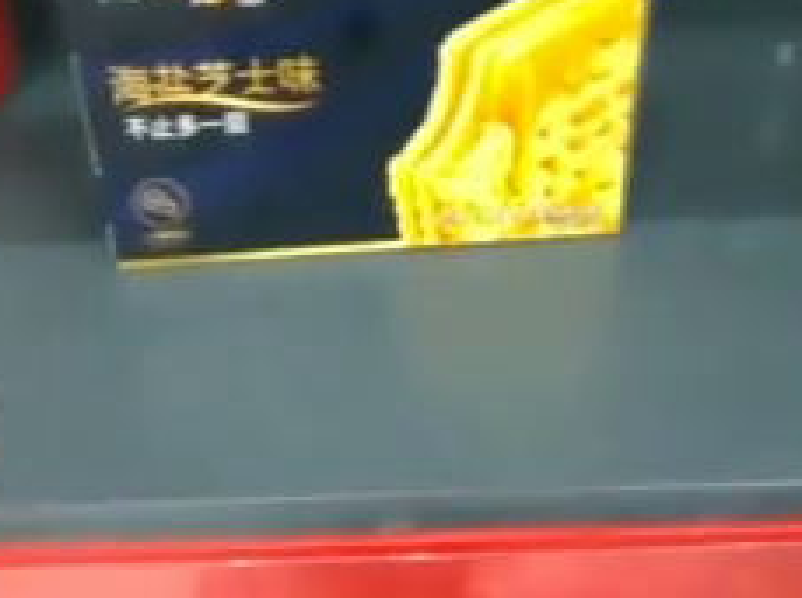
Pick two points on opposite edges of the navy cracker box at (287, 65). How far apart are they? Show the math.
Actual size ≈ 14.8 cm
Opposite edges: (77, 80), (643, 41)
Size in pixels = √((643 − 77)² + (80 − 41)²) = 567 px
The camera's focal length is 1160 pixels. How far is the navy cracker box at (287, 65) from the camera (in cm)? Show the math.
Distance from the camera = focal length × actual size / size in pixels = 1160 × 14.8 / 567 = 30.3 cm
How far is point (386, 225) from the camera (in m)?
0.33
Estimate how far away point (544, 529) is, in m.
0.26
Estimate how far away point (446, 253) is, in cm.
33.9
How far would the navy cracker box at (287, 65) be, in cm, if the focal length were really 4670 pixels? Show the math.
Distance from the camera = focal length × actual size / size in pixels = 4670 × 14.8 / 567 = 121.9 cm
